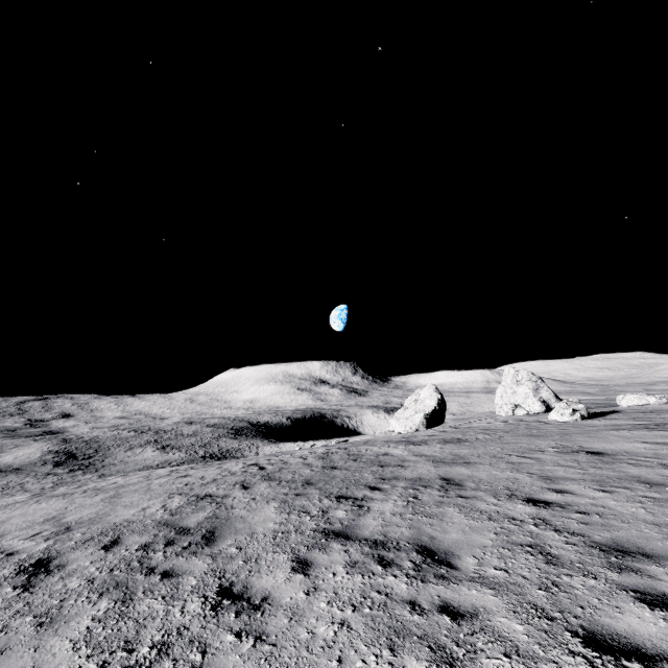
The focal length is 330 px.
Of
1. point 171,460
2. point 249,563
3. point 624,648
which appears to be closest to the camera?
point 624,648

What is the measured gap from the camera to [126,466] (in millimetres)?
61969

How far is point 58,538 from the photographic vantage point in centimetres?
716

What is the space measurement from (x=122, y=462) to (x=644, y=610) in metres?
80.7

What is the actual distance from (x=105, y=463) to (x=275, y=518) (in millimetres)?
76115

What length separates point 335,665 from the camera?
307 centimetres

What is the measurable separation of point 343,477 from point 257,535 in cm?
469

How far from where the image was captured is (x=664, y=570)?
396cm

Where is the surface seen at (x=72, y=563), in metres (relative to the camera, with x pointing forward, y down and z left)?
(5.76, 3.95, 4.51)

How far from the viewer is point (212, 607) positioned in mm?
4113

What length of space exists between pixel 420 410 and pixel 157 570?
3805 centimetres

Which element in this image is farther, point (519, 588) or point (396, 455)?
point (396, 455)

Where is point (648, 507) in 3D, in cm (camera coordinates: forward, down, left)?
(588, 306, -554)

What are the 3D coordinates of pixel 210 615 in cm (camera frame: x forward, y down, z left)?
(397, 335, 147)

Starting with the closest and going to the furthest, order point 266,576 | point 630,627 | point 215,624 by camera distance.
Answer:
point 630,627
point 215,624
point 266,576

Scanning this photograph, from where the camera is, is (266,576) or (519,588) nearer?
(519,588)

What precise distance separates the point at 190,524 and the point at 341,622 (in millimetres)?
4939

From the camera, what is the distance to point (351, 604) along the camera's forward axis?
391 centimetres

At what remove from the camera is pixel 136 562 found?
18.3ft

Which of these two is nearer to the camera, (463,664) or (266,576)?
(463,664)

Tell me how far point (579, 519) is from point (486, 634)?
11.8 feet

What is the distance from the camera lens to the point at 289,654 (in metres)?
3.25

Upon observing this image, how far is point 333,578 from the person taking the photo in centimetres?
452
